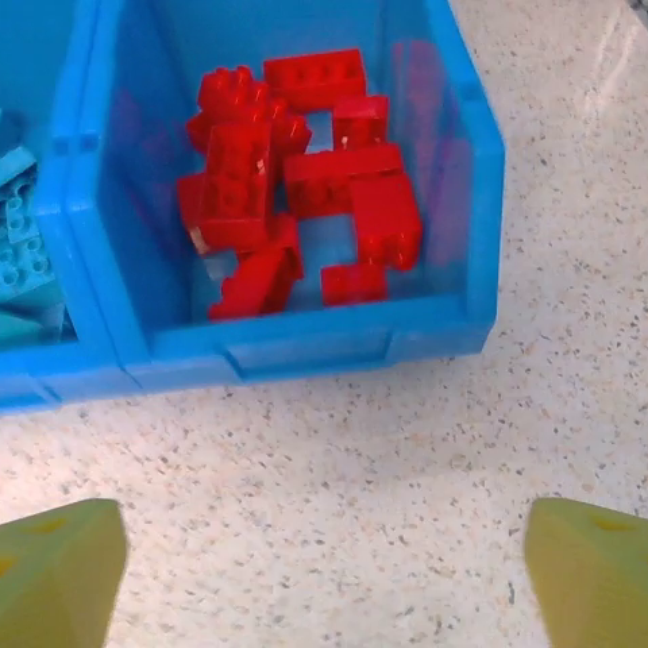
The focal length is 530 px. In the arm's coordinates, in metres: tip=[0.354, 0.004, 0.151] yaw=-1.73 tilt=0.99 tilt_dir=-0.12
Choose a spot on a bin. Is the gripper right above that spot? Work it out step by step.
Bin: pixel (300, 353)
Going straight down, the gripper lands at: (344, 589)
Gap right in the image ≈ -0.016 m
Gap up in the image ≈ 0.088 m
Image right, in the arm's axes = (cos(yaw), sin(yaw)) = (cos(-1.73), sin(-1.73)) = (-0.159, -0.987)
Image up, in the arm's axes = (-sin(yaw), cos(yaw)) = (0.987, -0.159)
Move = gap right × image right + gap up × image up = -0.016 × (-0.159, -0.987) + 0.088 × (0.987, -0.159) = (0.089, 0.002) m
Target = tip + move = (0.354, 0.004) + (0.089, 0.002) = (0.443, 0.006) m
Length of the move = √(0.089² + 0.002²) = 0.089 m
Lined up (within 0.02 m)? 0.089 ≥ 0.02, so no
